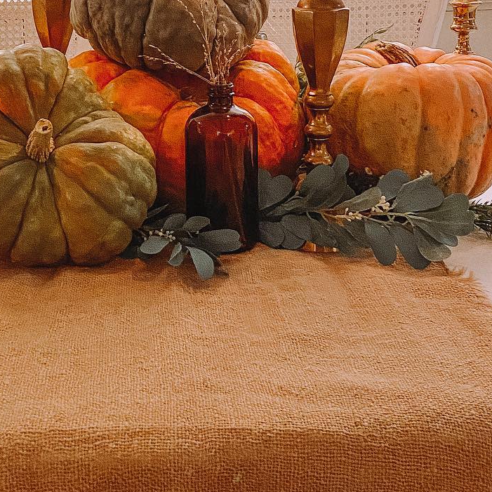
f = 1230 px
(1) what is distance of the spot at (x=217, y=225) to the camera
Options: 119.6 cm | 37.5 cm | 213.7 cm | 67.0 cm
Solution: 119.6 cm
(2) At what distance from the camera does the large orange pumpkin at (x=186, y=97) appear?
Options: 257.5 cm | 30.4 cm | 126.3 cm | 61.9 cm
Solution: 126.3 cm
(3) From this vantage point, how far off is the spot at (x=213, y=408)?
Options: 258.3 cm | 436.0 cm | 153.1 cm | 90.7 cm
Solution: 90.7 cm
